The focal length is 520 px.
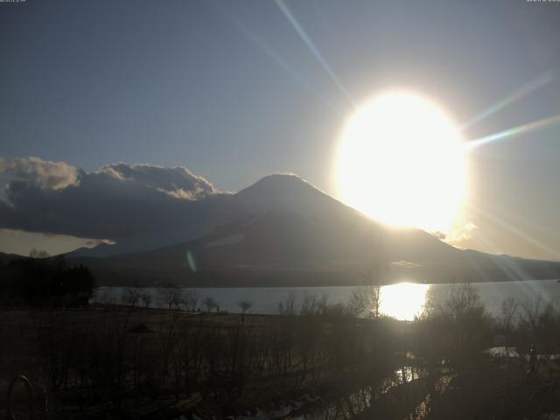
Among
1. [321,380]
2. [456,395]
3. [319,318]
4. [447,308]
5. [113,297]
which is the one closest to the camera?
[456,395]

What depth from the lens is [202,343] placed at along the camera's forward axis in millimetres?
21500

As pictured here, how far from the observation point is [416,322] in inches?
1227

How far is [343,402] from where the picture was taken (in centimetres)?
1844

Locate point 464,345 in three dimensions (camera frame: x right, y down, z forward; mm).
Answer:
(8820, 6473, 25078)

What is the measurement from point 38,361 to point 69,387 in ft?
7.36

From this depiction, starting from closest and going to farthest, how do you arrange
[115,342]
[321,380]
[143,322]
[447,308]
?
[115,342], [321,380], [447,308], [143,322]

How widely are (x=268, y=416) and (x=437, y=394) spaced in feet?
30.4

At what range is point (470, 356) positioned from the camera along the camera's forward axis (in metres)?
21.1

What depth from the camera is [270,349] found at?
27031 millimetres

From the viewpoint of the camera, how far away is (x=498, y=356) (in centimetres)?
1590

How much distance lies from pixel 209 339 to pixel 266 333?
673cm

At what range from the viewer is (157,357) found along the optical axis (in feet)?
69.7

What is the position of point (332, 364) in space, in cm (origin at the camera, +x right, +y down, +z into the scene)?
(273, 797, 2703)

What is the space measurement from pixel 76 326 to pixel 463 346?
57.1ft

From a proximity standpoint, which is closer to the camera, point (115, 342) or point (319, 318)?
point (115, 342)

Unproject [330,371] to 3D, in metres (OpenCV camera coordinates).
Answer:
(2.52, 8.07, 26.19)

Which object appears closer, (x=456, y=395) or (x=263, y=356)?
(x=456, y=395)

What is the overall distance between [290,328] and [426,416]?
55.0 feet

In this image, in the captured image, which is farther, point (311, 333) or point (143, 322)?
point (143, 322)

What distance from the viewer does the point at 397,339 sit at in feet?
99.6

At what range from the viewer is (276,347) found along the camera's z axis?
25.4 meters

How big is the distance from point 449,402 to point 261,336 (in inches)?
638
